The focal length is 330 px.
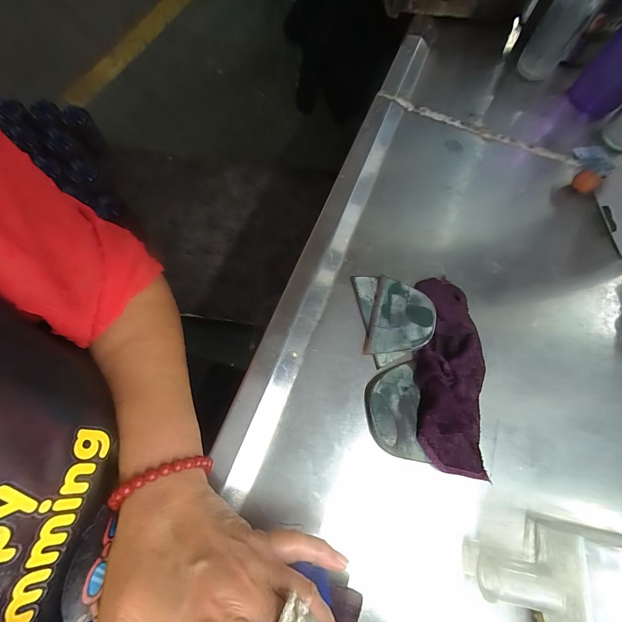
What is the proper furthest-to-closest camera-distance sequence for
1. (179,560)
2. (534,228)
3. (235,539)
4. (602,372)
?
1. (534,228)
2. (602,372)
3. (235,539)
4. (179,560)

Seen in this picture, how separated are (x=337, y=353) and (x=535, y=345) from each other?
21.2 cm

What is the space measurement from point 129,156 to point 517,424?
1381 millimetres

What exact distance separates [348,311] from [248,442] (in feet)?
0.522

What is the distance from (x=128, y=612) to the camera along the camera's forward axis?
16.0 centimetres

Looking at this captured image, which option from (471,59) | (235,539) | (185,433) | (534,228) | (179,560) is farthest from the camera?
(471,59)

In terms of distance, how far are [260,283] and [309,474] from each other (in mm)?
790

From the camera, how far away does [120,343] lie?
0.266m

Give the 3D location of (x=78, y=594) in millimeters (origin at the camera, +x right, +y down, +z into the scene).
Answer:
(-145, 177, 204)

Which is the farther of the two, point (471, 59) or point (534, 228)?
point (471, 59)

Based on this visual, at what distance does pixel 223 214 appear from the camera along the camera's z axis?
3.610 ft

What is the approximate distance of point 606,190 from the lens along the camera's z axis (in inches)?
16.09

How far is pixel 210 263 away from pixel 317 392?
835mm

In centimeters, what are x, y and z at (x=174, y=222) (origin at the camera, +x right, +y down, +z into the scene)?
(-46.3, -30.1, 111.0)

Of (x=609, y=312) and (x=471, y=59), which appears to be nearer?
(x=609, y=312)

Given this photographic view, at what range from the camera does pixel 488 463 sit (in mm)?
296

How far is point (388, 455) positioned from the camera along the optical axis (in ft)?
0.954

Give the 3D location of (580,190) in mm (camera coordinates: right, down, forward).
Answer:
(354, -159, 430)

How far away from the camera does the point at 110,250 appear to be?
26.8 cm

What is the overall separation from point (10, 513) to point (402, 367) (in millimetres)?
289

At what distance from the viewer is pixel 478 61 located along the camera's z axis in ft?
1.977

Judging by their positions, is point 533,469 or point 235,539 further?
point 533,469

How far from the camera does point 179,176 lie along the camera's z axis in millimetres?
1181
